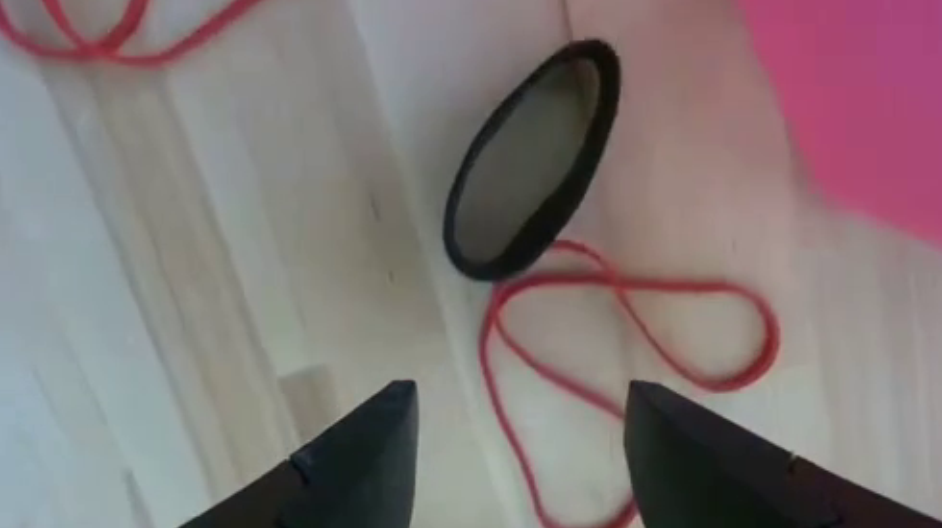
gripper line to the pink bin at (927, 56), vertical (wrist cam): 6 centimetres up
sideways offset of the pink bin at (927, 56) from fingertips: 6 centimetres to the right
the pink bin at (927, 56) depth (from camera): 9 centimetres
